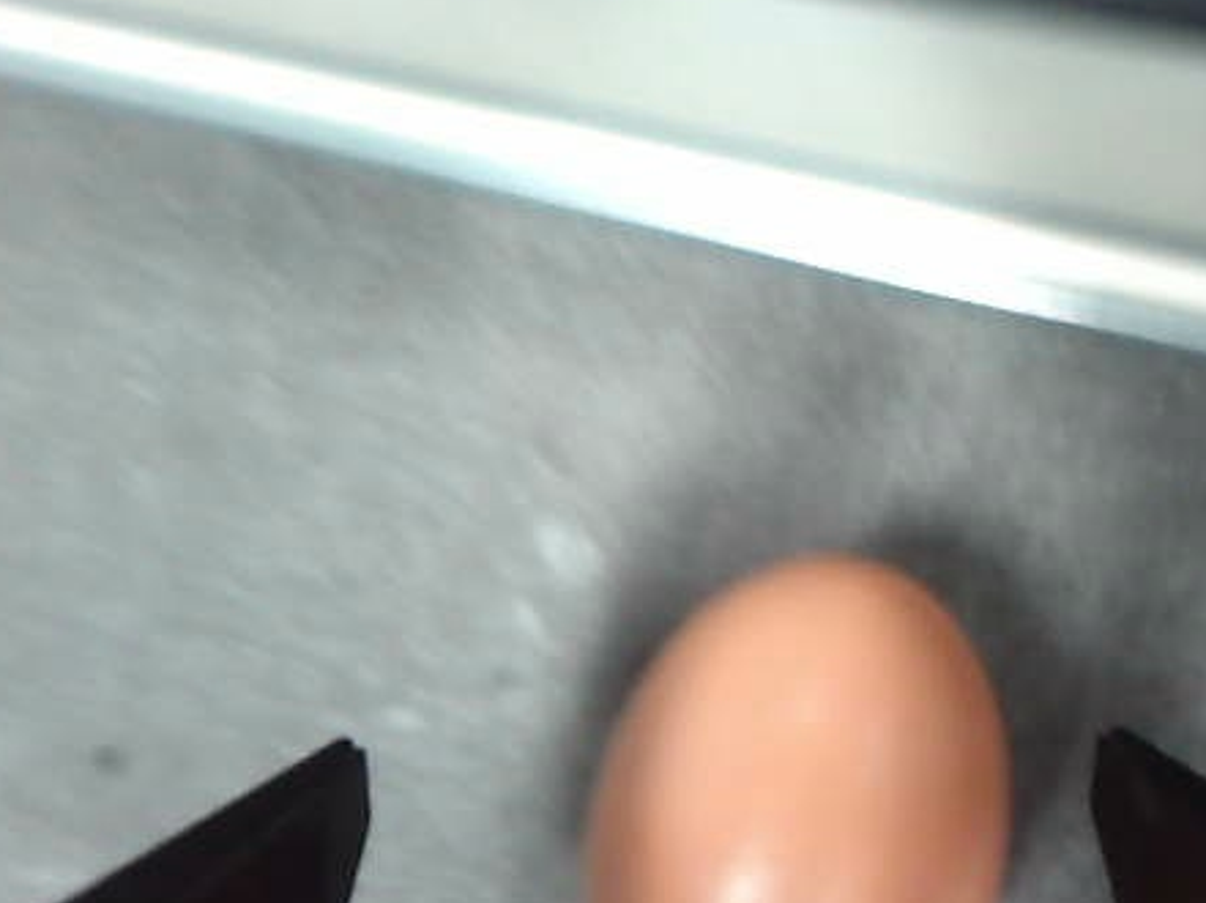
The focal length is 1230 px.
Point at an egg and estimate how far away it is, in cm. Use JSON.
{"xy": [797, 846], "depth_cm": 12.0}
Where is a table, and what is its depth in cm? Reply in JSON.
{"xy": [192, 485], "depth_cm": 17.8}
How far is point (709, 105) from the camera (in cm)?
13.2
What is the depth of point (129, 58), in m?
0.165
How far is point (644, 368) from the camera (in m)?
0.170
